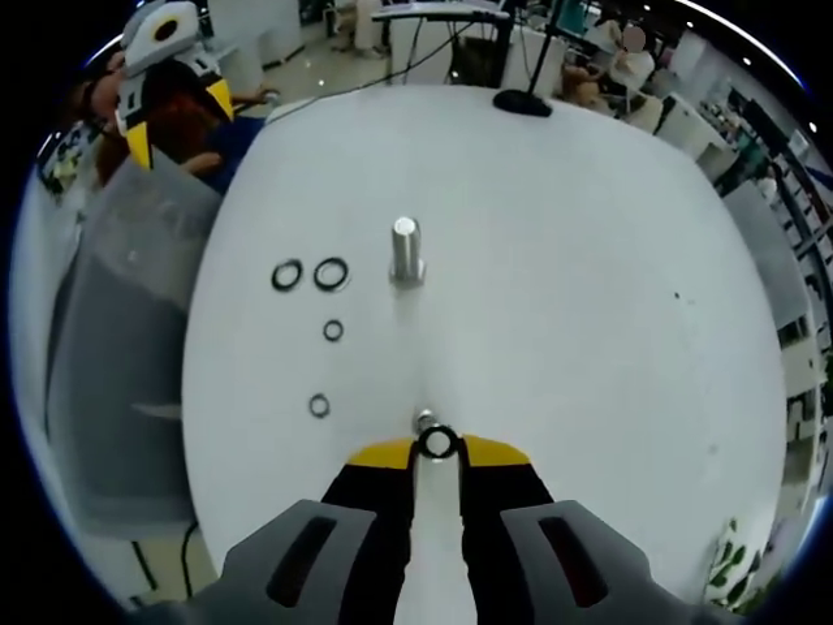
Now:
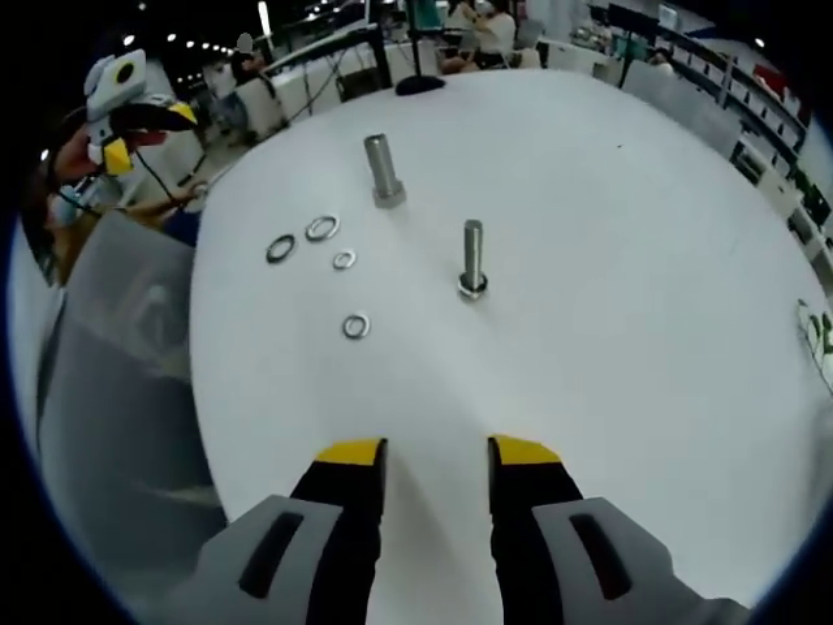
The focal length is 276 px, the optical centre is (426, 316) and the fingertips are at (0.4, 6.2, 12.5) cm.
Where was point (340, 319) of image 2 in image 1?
[309, 393]
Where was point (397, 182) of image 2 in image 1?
[417, 269]
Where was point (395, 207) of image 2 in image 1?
[407, 290]
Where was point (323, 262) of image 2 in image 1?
[317, 319]
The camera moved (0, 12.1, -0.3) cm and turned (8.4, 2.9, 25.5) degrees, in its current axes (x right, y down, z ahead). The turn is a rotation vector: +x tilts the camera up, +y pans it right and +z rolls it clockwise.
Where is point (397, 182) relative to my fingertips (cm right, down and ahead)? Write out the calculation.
Match in image 1: (417, 269)
Lens distortion: too large to triangulate
Estimated depth ≈ 22.2 cm
Right of the camera ≈ -2.6 cm
Down from the camera ≈ -11.7 cm
From the fingertips = (right, down, depth) - fingertips = (-2.6, -11.7, 22.2) - (0.4, 6.2, 12.5) = (-3.0, -17.9, 9.7) cm
Would closing now pinch that exact spot? no
